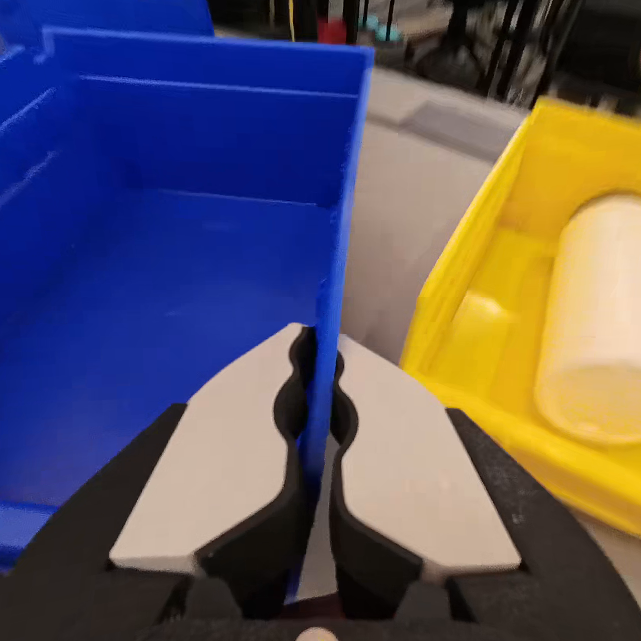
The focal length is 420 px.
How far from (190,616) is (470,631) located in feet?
0.120

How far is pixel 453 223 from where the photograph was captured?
0.431 metres

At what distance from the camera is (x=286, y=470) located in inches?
2.95

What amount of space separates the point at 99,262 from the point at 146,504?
0.848 ft

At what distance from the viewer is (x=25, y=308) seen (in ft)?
0.838

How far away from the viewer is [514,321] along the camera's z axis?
1.100 feet

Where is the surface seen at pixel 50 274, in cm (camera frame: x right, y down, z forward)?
(-17.6, -2.7, 27.7)

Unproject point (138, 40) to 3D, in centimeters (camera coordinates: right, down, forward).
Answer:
(-11.3, -17.1, 28.3)

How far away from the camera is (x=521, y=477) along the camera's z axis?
0.244 ft

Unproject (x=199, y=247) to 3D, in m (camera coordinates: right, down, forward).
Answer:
(-0.084, -0.048, 0.300)

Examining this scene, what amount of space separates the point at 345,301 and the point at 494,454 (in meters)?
0.266

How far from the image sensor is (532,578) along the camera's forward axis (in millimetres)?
57

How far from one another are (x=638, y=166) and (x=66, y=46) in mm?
426

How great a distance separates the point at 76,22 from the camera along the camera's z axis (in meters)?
0.559

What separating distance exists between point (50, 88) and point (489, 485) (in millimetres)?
342

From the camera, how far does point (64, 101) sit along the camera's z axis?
0.964 ft

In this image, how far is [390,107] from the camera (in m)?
0.628
